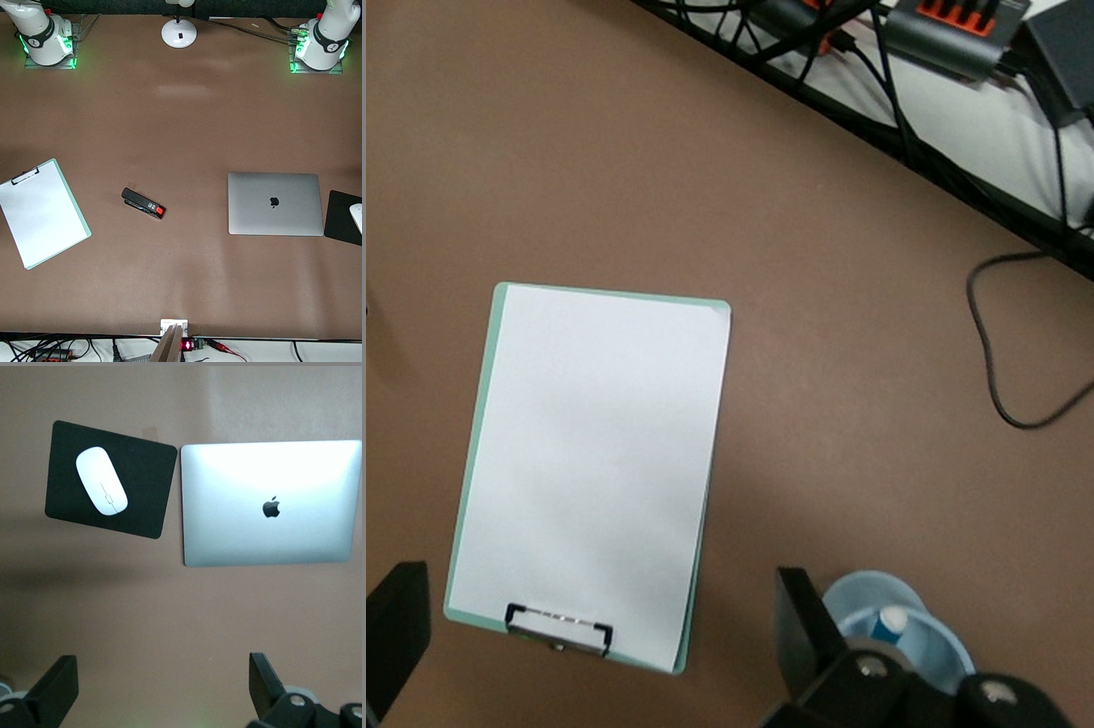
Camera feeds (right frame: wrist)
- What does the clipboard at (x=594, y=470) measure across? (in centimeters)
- 21.9 cm
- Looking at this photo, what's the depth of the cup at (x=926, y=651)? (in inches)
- 15.4 in
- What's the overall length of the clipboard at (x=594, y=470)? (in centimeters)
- 30.7 cm
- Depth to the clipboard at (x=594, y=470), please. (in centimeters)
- 50.5 cm
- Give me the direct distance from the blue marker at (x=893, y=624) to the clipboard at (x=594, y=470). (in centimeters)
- 26.0 cm
